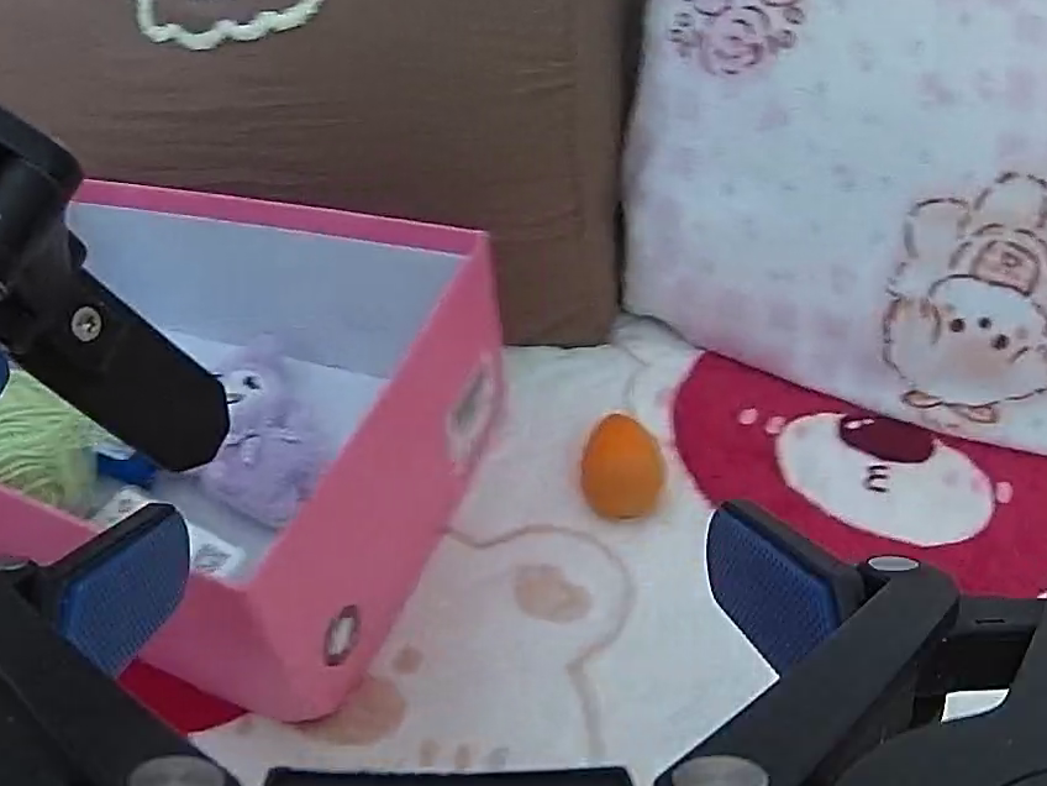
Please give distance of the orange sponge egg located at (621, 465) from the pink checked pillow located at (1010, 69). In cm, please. 25.4
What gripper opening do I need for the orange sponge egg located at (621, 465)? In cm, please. 4.0
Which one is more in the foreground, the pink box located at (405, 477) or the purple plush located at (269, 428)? pink box
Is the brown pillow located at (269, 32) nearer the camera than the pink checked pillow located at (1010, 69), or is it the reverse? pink checked pillow
